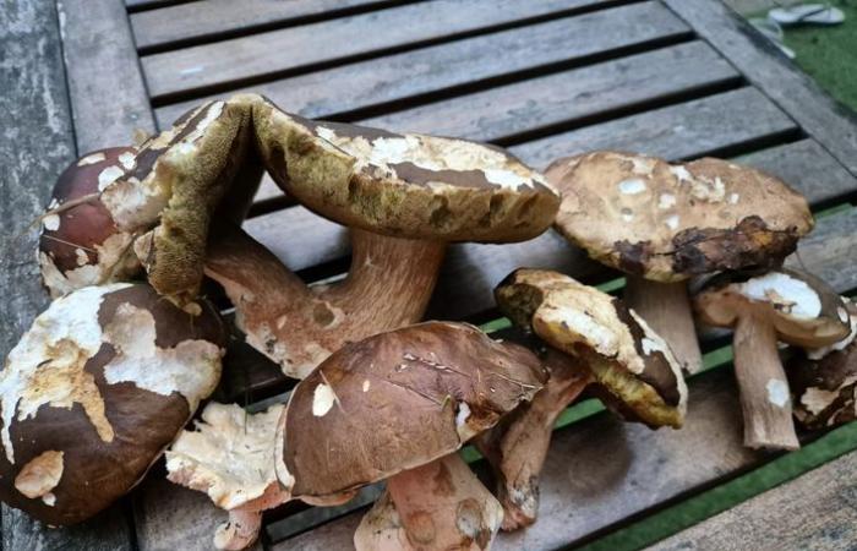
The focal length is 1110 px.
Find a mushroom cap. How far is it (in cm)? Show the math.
Position in the image: (405, 181)
Edge pixels: (261, 147), (555, 213)
Apparent size = sqrt((555 - 261)^2 + (213 - 147)^2) = 301 px
Real size ≈ 14.7 cm
Distance = focal length * real size / apparent size = 1110 * 14.7 / 301 = 54.2 cm
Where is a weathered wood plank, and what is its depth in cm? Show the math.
Position in the image: (567, 93)
Edge pixels: (365, 123), (729, 64)
Apparent size = sqrt((729 - 365)^2 + (123 - 64)^2) = 369 px
Real size ≈ 28.7 cm
Distance = focal length * real size / apparent size = 1110 * 28.7 / 369 = 86.3 cm
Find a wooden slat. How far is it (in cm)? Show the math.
Position in the image: (672, 130)
Edge pixels: (513, 152), (785, 115)
Apparent size = sqrt((785 - 513)^2 + (152 - 115)^2) = 275 px
Real size ≈ 20.9 cm
Distance = focal length * real size / apparent size = 1110 * 20.9 / 275 = 84.4 cm
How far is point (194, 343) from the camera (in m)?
0.603
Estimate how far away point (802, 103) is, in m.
0.866
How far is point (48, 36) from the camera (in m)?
0.854
